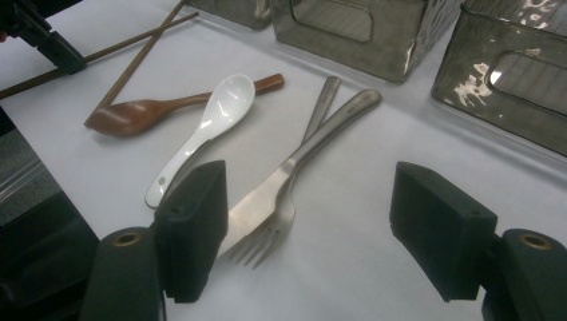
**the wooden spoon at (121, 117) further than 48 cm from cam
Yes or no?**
No.

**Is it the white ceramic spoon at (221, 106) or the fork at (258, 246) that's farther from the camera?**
white ceramic spoon

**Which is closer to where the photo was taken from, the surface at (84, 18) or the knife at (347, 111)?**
knife at (347, 111)

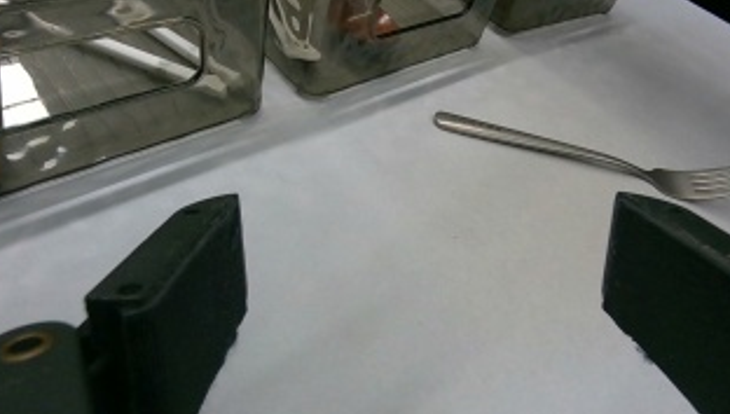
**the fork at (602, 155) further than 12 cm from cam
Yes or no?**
Yes.

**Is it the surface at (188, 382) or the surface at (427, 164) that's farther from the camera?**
surface at (427, 164)

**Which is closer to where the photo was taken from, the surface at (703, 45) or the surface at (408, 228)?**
surface at (408, 228)

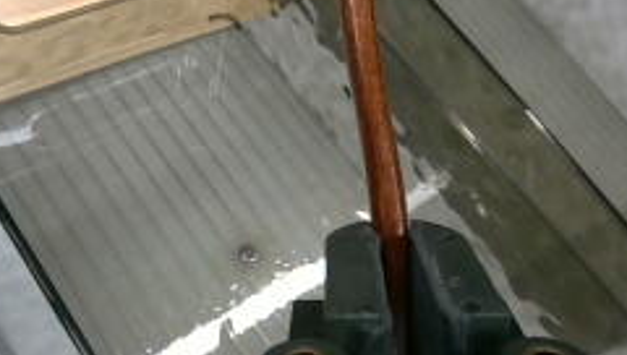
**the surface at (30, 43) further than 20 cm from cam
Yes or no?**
Yes.

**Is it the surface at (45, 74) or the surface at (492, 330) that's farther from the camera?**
surface at (45, 74)

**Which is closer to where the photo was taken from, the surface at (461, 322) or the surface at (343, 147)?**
surface at (461, 322)

